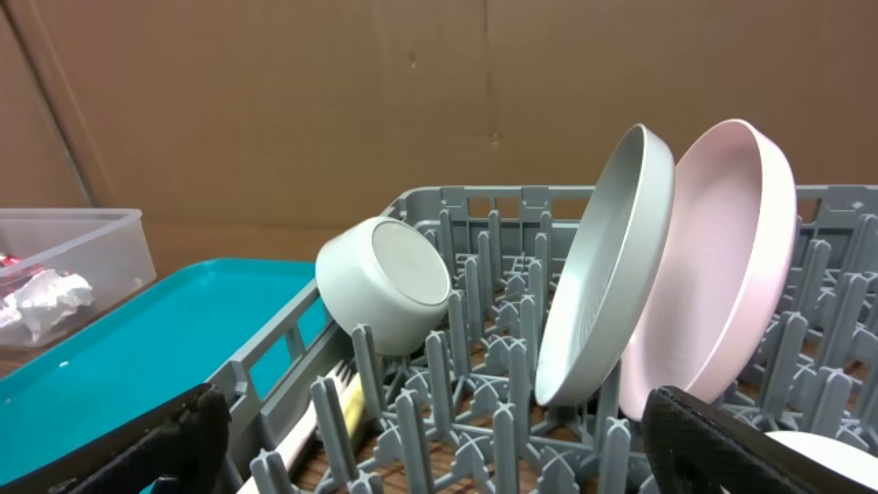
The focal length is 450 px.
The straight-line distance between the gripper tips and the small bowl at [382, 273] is 9 inches.
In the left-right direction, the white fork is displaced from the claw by 4 inches left.
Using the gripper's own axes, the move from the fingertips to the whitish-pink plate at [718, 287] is 6 inches right, 2 inches down and 6 inches forward.
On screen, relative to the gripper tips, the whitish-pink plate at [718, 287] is higher.
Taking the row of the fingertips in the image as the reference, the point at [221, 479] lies below it.
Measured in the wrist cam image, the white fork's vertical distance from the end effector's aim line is 7 inches down.
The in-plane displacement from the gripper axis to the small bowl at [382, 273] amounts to 2 inches left and 3 inches down.
